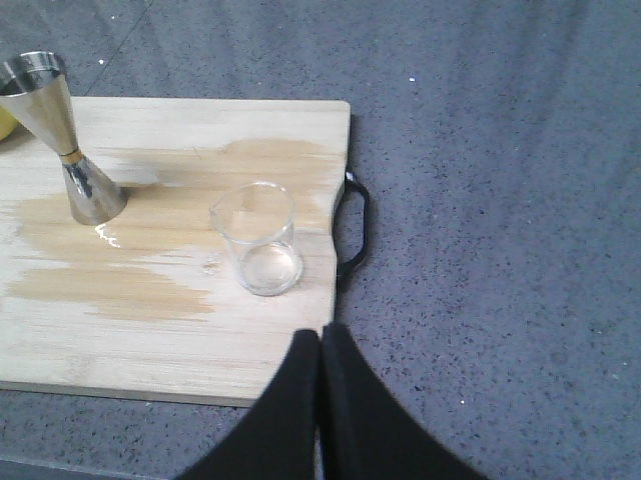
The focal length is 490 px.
How far does the steel hourglass jigger lie from the point of view of this shot? (Unit: inches)
About 12.3 inches.

Do you have the black handle in sight?
Yep.

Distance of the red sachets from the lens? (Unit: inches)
Not found.

